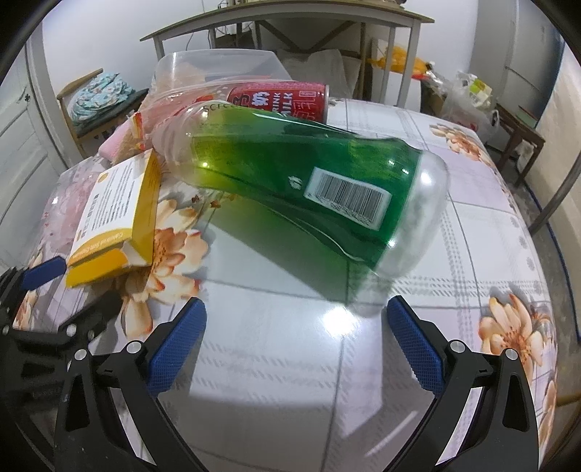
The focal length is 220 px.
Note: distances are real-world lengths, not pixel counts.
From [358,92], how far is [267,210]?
69.63 inches

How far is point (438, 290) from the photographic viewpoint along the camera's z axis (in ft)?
0.420

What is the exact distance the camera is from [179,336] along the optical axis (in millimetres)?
86

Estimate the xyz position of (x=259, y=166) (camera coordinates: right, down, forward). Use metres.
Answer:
(-0.017, -0.042, 0.113)

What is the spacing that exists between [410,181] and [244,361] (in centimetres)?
12.0

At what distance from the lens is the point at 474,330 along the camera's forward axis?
109 mm

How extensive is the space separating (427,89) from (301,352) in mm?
2272

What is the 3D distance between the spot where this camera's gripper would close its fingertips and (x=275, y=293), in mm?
14

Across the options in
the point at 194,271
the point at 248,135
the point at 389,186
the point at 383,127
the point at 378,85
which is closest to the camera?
the point at 389,186

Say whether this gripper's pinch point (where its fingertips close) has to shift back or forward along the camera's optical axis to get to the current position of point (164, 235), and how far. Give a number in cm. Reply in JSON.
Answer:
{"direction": "forward", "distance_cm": 2.5}

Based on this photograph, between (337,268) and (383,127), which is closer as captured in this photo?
(337,268)

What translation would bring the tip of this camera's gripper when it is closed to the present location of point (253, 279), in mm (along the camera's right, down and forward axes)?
(-25, -16, 8)

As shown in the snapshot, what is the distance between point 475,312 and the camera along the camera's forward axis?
116mm

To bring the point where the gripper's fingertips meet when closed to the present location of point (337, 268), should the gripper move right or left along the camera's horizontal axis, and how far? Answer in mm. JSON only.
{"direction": "right", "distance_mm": 27}

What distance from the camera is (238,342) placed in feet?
0.379

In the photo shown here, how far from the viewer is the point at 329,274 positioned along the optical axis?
0.452 feet

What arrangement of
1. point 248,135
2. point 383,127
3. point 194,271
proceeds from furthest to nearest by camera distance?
1. point 383,127
2. point 194,271
3. point 248,135

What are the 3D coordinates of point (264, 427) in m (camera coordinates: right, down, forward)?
(-0.015, 0.094, 0.089)

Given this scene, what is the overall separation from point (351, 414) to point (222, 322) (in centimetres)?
8.9

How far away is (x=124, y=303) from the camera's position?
125mm

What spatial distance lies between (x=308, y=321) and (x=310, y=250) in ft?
0.153

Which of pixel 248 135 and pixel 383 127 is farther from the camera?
pixel 383 127

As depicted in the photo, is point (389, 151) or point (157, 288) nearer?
point (389, 151)

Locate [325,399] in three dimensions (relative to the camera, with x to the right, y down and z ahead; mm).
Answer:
(17, 80, 97)

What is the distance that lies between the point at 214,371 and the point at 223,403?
0.064ft

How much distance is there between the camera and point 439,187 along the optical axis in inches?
3.27

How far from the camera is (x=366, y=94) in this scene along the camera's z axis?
56.96 inches
